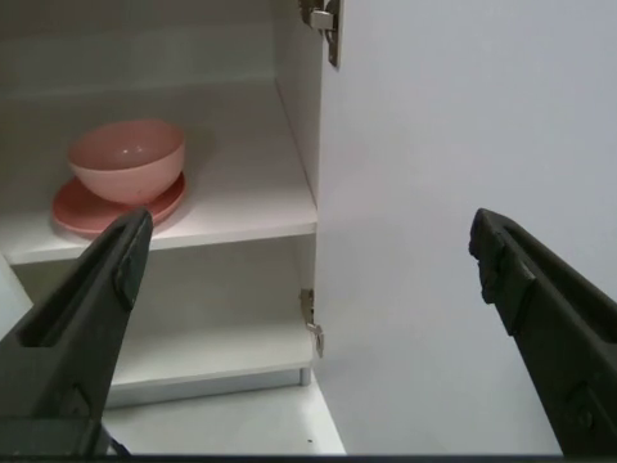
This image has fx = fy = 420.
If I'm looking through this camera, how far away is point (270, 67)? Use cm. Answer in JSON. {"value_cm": 87.1}
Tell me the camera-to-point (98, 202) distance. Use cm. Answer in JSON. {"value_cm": 51.2}
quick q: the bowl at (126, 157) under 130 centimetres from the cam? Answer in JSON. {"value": true}
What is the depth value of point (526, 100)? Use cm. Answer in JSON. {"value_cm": 18.5}
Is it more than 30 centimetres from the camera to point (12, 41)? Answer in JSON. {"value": true}
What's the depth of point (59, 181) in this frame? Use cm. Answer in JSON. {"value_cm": 57.1}
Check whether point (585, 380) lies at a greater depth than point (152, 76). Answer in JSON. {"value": false}
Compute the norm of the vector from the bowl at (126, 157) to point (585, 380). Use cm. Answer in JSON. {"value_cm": 58.4}
